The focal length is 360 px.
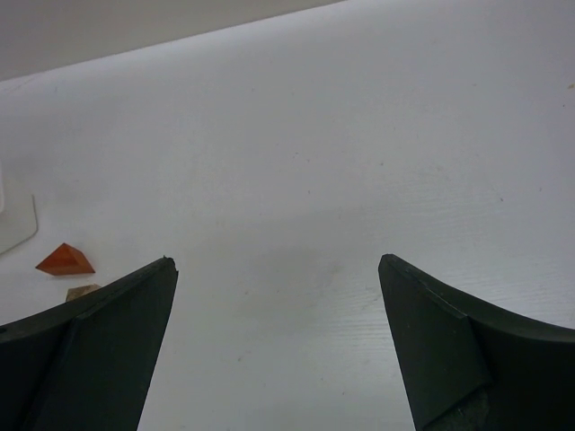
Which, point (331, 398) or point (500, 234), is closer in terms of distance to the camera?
point (331, 398)

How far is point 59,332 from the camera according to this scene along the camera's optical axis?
0.08 meters

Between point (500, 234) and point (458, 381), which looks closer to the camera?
point (458, 381)

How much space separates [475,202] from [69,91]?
0.65m

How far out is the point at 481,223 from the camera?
0.34 meters

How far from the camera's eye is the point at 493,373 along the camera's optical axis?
6.6 centimetres

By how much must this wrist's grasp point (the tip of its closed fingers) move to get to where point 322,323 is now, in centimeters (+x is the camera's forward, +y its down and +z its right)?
(17.9, 7.9, 3.6)

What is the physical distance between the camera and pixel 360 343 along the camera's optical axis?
12.33 inches

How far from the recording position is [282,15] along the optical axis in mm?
567

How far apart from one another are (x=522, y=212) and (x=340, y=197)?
17.5cm

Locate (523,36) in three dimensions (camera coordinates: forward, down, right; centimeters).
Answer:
(43.9, -22.8, 29.3)

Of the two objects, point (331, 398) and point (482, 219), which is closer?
point (331, 398)

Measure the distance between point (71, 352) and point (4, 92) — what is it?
78.5 centimetres

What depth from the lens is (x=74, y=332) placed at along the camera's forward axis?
0.08 m

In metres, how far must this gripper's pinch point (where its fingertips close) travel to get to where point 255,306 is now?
0.21

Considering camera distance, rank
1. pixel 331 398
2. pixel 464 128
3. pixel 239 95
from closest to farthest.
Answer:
pixel 331 398, pixel 464 128, pixel 239 95

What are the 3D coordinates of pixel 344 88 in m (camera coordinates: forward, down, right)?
(0.462, -0.169, 0.072)

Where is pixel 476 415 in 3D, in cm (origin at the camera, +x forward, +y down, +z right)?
(7.4, 4.1, 3.9)

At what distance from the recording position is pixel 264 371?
32.0cm

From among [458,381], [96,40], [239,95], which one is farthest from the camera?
[96,40]

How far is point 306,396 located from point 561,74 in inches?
17.43

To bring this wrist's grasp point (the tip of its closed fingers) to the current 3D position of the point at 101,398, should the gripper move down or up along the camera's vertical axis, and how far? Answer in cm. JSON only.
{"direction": "down", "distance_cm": 2.8}

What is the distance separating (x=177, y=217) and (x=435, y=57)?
0.38 metres

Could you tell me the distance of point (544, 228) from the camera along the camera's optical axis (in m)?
0.32

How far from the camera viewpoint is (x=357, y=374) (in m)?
0.30

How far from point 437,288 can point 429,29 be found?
49.3 centimetres

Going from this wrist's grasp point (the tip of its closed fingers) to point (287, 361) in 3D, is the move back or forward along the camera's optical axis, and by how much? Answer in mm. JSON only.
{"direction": "forward", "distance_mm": 171}
